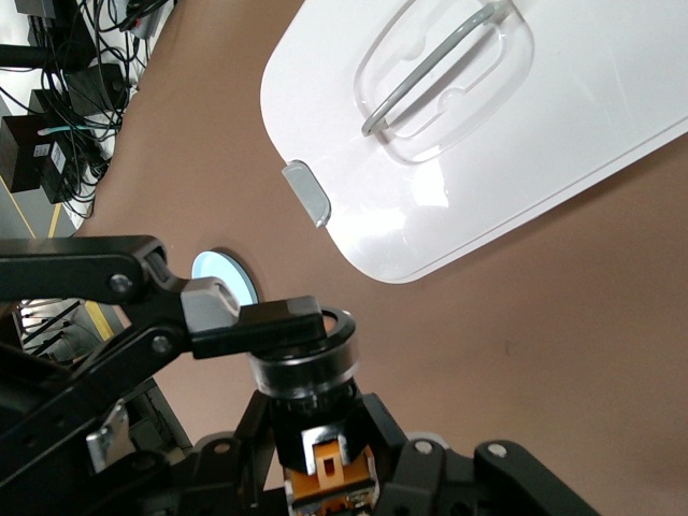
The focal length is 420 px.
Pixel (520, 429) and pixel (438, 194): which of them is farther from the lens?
Pixel (520, 429).
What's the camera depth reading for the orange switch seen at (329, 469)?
12.6 centimetres.
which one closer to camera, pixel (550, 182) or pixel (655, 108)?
Pixel (655, 108).
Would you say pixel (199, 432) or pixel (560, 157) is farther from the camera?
Pixel (199, 432).
